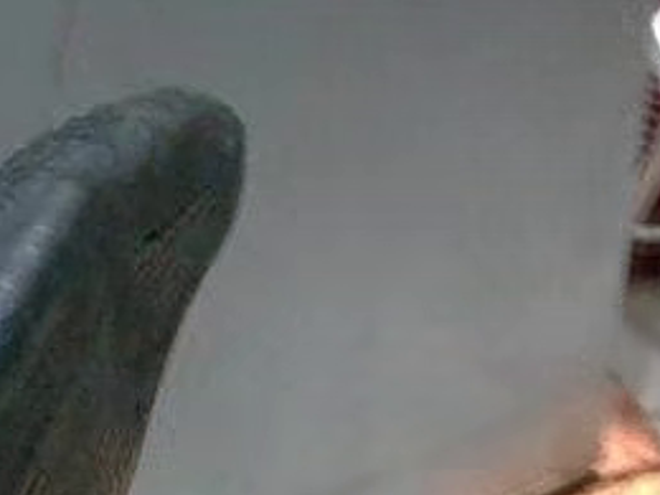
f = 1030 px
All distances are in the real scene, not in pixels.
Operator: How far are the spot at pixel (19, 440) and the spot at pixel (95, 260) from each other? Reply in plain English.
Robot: I get 13 mm.
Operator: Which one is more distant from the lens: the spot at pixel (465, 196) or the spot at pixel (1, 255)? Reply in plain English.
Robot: The spot at pixel (465, 196) is deeper.
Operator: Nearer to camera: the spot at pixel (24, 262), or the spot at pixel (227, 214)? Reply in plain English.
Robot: The spot at pixel (24, 262) is nearer the lens.
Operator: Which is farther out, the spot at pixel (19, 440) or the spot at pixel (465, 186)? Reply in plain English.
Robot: That's the spot at pixel (465, 186).
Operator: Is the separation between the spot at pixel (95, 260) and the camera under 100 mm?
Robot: Yep
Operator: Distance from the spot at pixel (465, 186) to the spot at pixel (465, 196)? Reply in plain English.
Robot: They're about 7 mm apart.
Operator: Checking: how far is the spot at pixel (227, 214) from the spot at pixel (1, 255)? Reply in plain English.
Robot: That's roughly 37 mm.
